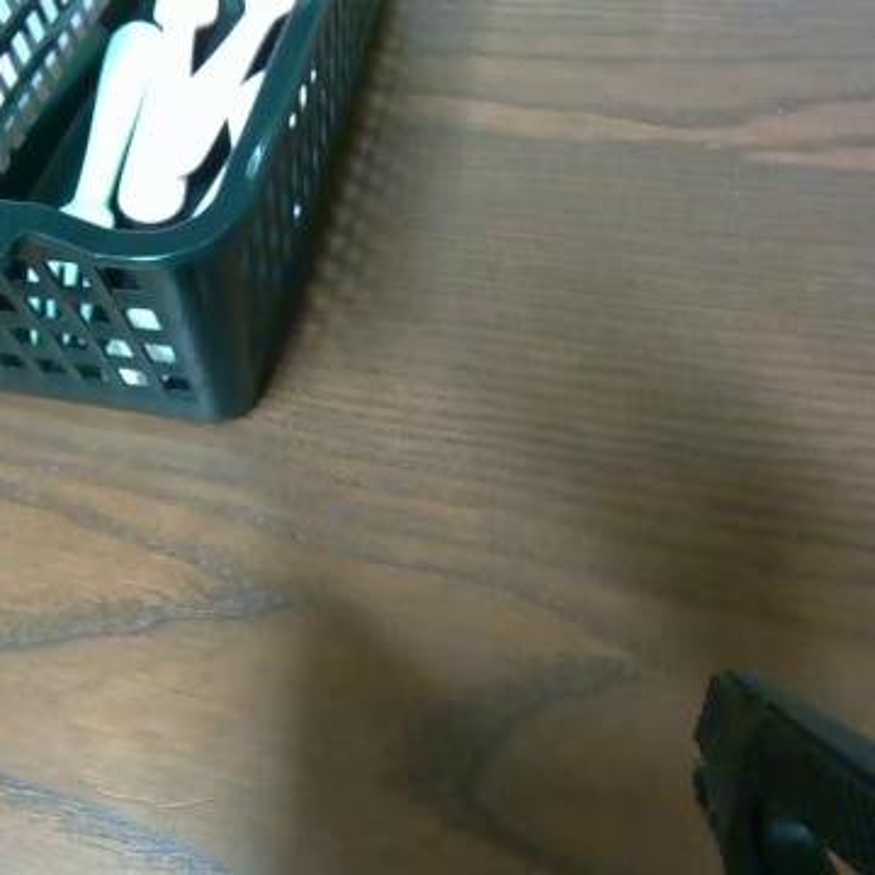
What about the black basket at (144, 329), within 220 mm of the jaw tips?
yep

